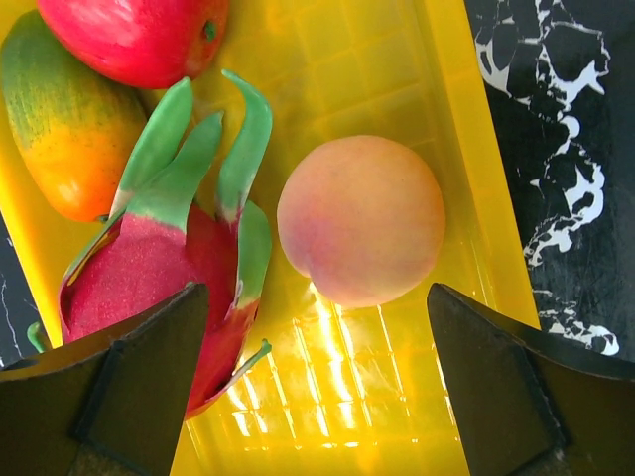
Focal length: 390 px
Q1. Does this frame include the orange-and-green fruit?
A1. Yes.

Q2. How far are the gripper fingertips from the peach-orange fruit? Give it in cm. Round it.
A2. 3 cm.

Q3. Where in the image do you see a red apple, and how far from the camera (in cm)?
A3. [139, 35], 16 cm

